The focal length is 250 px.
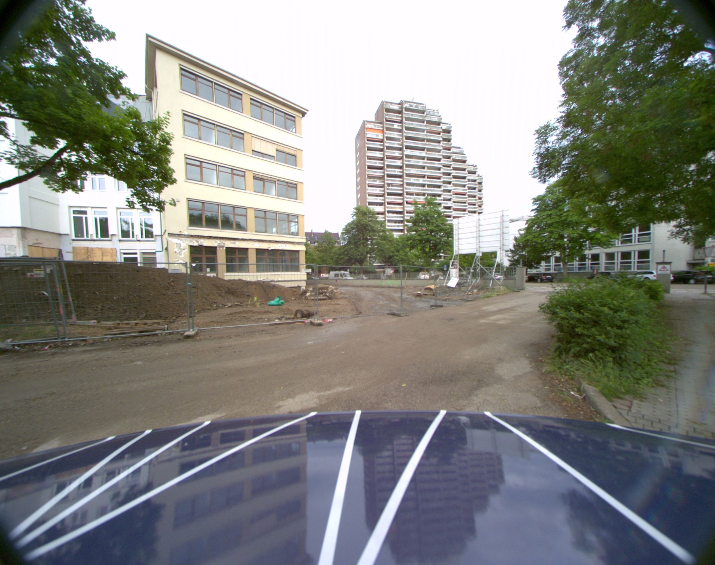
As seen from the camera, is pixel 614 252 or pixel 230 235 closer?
pixel 230 235

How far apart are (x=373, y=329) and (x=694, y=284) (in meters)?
33.2

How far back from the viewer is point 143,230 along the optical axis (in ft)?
84.5

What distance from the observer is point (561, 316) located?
3.77 metres

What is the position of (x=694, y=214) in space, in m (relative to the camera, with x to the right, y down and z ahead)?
(13.22, -2.79, 9.88)

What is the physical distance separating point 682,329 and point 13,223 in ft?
128

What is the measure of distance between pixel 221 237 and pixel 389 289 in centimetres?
1702

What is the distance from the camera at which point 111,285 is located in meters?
10.1

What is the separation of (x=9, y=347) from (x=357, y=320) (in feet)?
28.9

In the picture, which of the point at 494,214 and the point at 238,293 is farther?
the point at 494,214

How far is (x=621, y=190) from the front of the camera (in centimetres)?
577

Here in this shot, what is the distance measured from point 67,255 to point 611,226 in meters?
40.1

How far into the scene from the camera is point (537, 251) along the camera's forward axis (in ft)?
122

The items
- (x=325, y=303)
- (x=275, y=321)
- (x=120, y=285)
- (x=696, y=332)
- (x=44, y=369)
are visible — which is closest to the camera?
(x=44, y=369)

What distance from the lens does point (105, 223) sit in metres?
29.9

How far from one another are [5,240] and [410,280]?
36424mm

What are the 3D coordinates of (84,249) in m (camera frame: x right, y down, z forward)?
(-26.97, -3.52, 24.71)

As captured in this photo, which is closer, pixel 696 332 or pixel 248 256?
pixel 696 332

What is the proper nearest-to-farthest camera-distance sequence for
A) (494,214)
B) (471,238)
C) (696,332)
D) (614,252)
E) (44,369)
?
(44,369), (696,332), (494,214), (471,238), (614,252)

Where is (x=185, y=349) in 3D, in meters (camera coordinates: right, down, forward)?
(-4.25, 1.56, 6.14)

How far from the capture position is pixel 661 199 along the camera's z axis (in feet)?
26.1

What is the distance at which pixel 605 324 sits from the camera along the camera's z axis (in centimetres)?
313

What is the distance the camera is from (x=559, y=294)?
4.14 m
